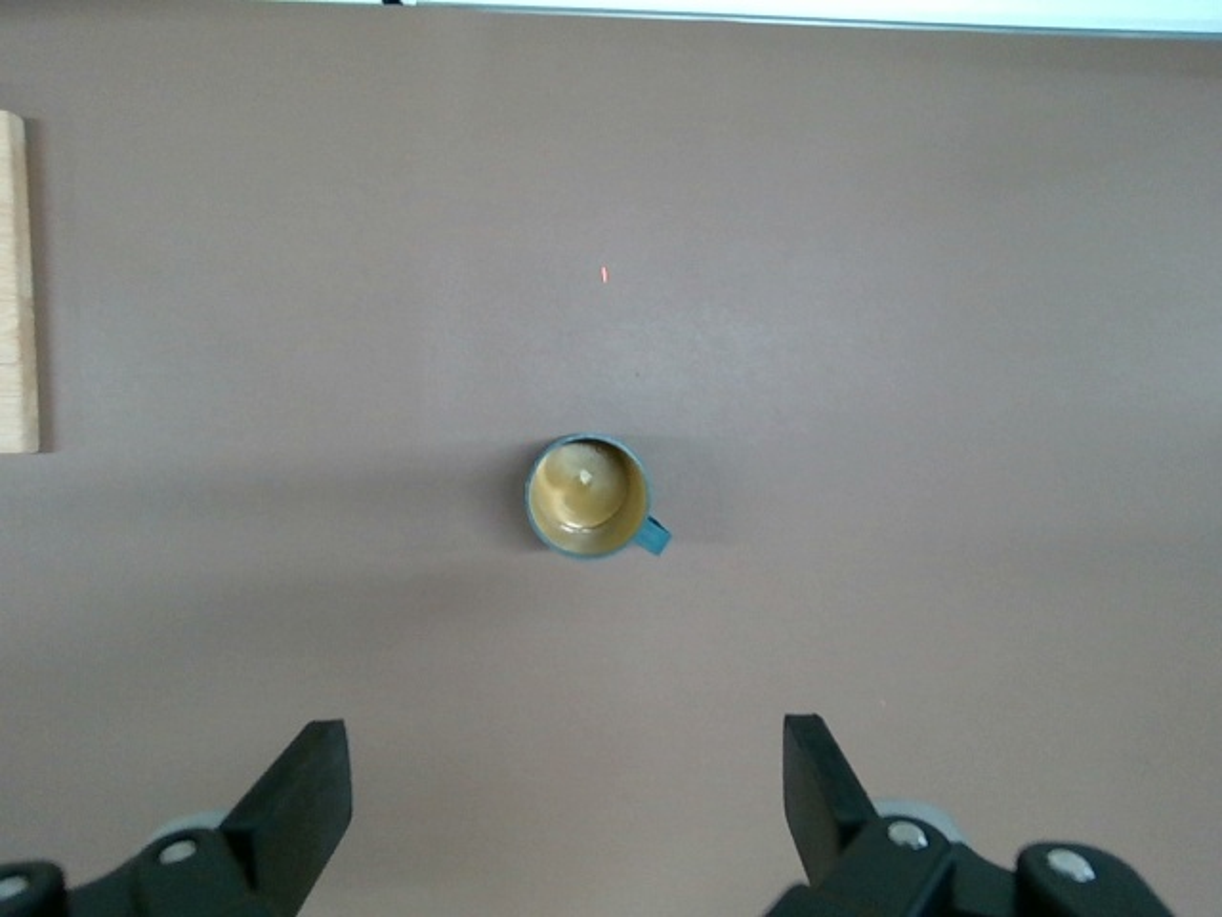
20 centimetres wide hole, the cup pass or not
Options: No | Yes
Yes
